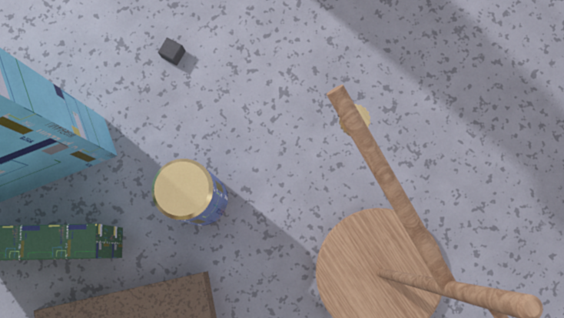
closer to viewer the box near (41, 242) vs the block near (171, 51) = The box
closer to viewer point (343, 202) vs the can near (189, 192) = The can near (189, 192)
point (399, 233) z-depth = 0.699 m
Distance (point (95, 251), the box near (41, 242)) = 0.061 m
